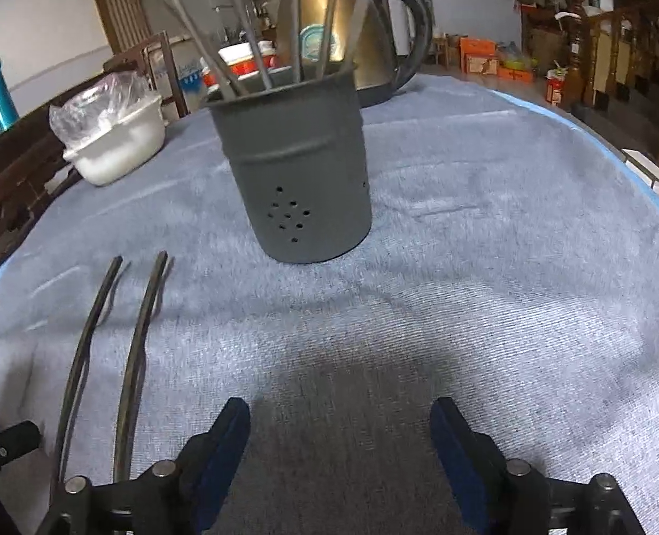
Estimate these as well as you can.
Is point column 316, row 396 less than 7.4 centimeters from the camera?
no
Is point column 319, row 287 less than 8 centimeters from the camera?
no
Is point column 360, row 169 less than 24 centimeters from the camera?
yes
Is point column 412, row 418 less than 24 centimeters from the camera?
yes
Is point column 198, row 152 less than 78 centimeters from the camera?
yes
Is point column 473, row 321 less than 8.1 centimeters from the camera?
no
